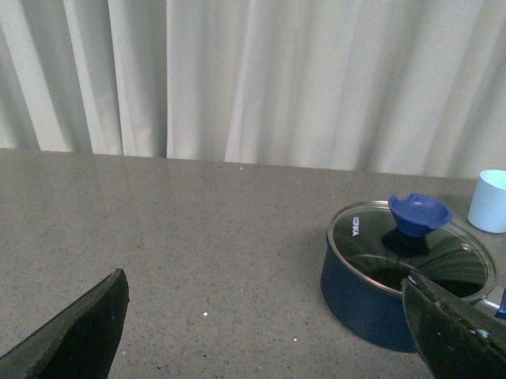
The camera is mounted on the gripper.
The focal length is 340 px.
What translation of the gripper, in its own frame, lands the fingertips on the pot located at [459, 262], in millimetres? 231 right, 155 down and 204 forward
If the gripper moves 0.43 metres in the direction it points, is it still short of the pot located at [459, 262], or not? No.
